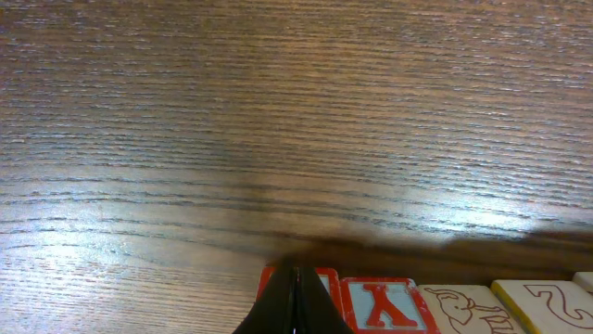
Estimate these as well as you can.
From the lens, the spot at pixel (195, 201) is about 0.11 m away.
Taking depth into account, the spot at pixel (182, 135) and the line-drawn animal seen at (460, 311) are 0.12 m apart.
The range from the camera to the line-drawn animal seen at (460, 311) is 0.11 m.
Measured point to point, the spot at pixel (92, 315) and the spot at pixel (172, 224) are 0.06 m apart.
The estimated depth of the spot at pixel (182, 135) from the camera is 0.10 m.
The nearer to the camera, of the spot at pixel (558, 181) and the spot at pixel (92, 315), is the spot at pixel (558, 181).
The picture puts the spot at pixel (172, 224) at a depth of 0.12 m.
